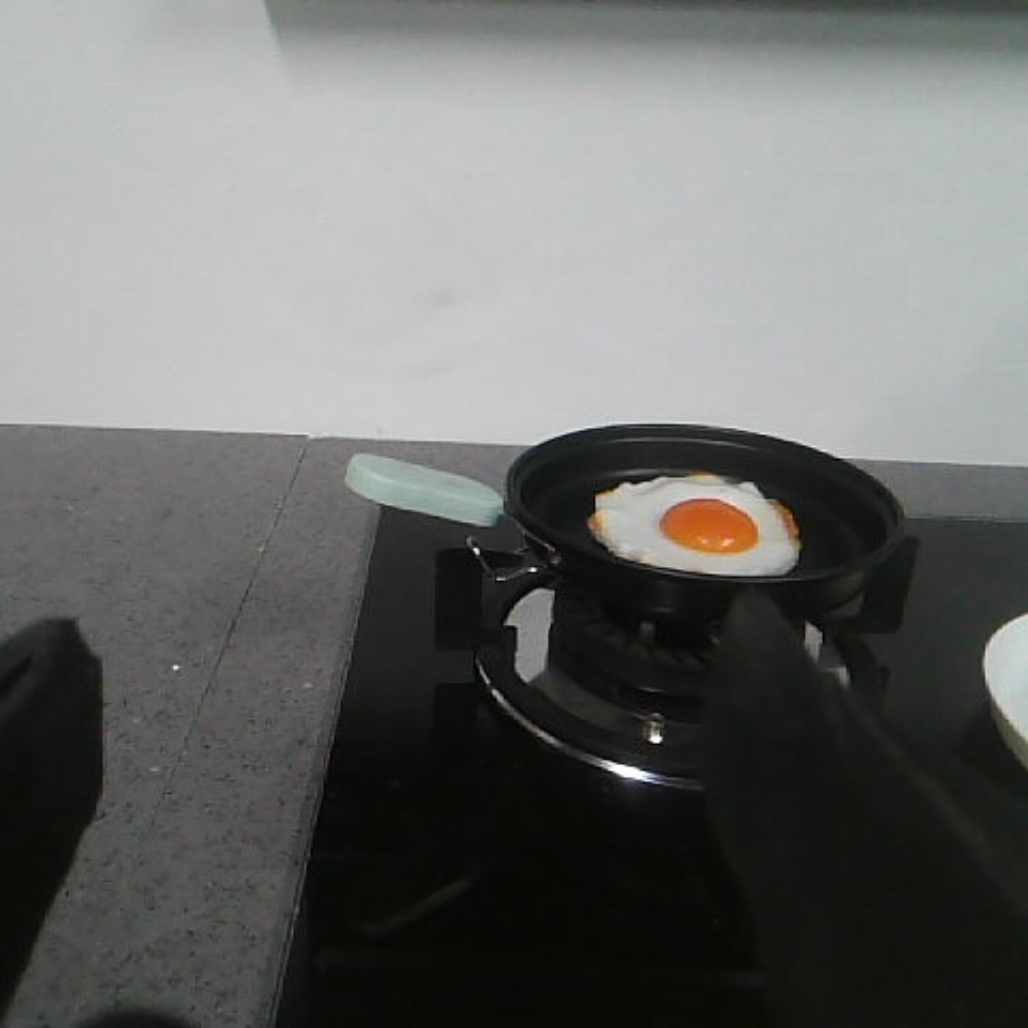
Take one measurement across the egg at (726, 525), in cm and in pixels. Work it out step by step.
Physical size ≈ 8.7 cm
Edge pixels: (597, 511), (797, 534)
Apparent size = √((797 − 597)² + (534 − 511)²) = 201 px
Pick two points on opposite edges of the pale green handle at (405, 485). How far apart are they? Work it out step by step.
Physical size ≈ 6.2 cm
Edge pixels: (348, 471), (502, 510)
Apparent size = √((502 − 348)² + (510 − 471)²) = 159 px
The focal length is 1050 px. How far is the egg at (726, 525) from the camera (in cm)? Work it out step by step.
Depth = focal length × physical size / apparent size = 1050 × 8.7 / 201 = 45.4 cm
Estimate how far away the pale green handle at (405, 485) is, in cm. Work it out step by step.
Depth = focal length × physical size / apparent size = 1050 × 6.2 / 159 = 40.9 cm
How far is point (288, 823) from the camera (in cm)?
39.4
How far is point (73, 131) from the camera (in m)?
0.66
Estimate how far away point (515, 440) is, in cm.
74.5
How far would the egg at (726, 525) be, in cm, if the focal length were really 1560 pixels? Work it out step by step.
Depth = focal length × physical size / apparent size = 1560 × 8.7 / 201 = 67.5 cm
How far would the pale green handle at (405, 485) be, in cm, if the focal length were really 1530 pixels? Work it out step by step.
Depth = focal length × physical size / apparent size = 1530 × 6.2 / 159 = 59.7 cm
